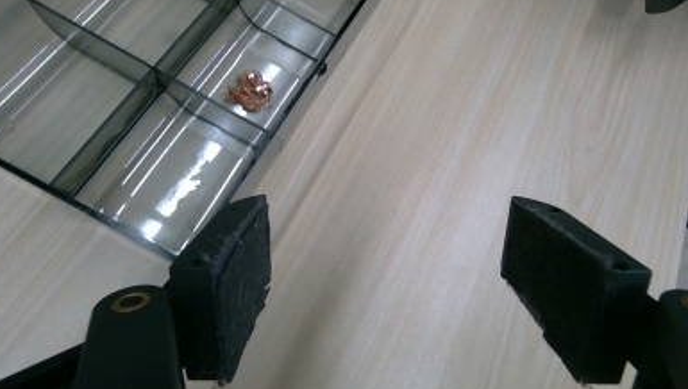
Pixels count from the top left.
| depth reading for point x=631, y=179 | 22 cm |
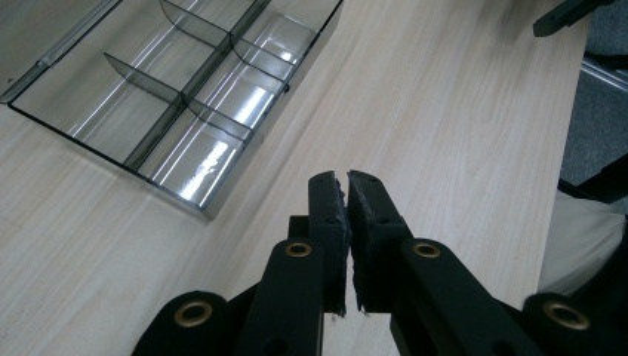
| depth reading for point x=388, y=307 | 8 cm |
